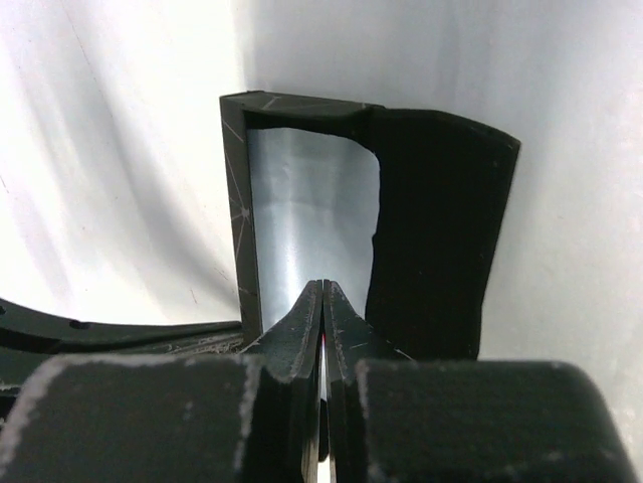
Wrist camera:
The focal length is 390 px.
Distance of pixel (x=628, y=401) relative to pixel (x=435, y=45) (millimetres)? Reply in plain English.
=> They're about 131 mm apart.
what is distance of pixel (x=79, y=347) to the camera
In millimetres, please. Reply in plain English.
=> About 170 mm.
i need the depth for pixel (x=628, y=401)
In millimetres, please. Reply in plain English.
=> Maybe 128 mm.
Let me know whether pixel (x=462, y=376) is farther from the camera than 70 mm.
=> no
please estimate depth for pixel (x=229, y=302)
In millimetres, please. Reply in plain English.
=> It's about 229 mm away.
